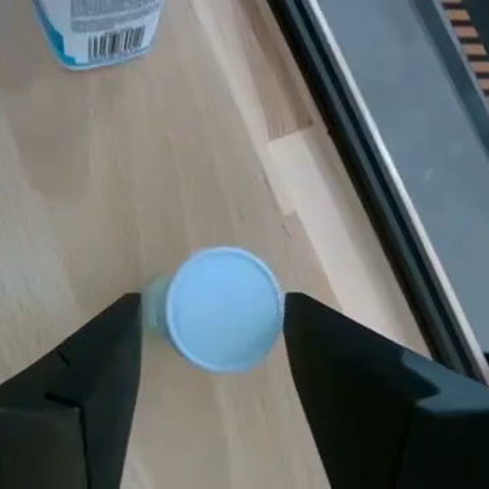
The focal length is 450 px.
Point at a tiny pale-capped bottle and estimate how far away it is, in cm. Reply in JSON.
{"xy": [223, 306], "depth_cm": 9.8}
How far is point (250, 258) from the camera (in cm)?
10.2
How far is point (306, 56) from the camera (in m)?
0.337
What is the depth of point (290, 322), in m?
0.103
